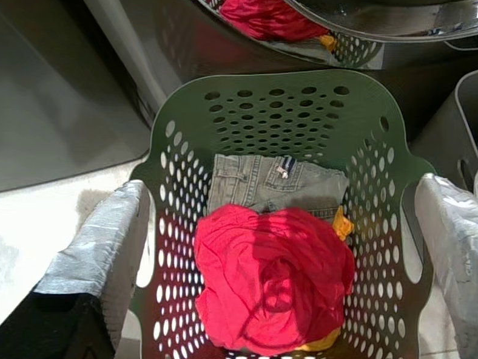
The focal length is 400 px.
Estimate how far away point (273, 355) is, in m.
0.600
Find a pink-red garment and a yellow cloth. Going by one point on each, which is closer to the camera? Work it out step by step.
Pink-red garment: pixel (274, 279), depth ≈ 54.1 cm
Yellow cloth: pixel (343, 226), depth ≈ 61.8 cm
Compare the depths: 54.1 < 61.8
Closer to the camera: pink-red garment
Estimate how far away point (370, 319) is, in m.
0.533
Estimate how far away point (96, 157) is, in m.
0.714
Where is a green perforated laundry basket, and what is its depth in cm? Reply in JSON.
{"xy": [279, 98], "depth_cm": 51.5}
